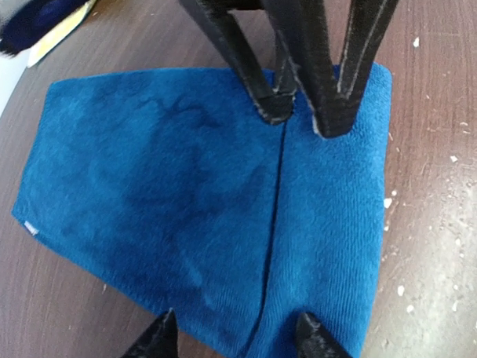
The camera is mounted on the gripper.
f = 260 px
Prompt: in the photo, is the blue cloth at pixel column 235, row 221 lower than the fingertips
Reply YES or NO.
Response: NO

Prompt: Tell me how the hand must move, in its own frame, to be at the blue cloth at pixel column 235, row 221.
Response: 1 mm to the left, then 25 mm up, then 38 mm forward

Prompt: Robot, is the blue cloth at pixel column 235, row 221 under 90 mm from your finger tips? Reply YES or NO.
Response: YES

